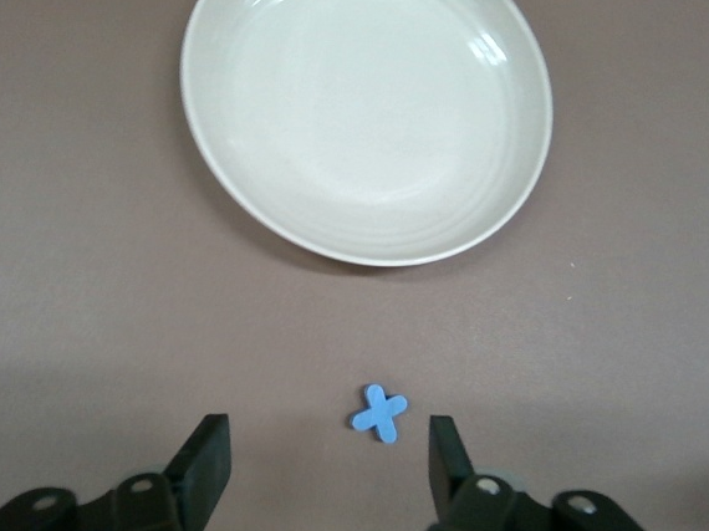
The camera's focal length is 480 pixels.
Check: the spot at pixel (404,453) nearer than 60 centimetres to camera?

Yes.

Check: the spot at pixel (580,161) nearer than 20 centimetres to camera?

No.

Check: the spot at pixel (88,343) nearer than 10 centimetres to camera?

No.

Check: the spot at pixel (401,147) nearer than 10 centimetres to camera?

No.

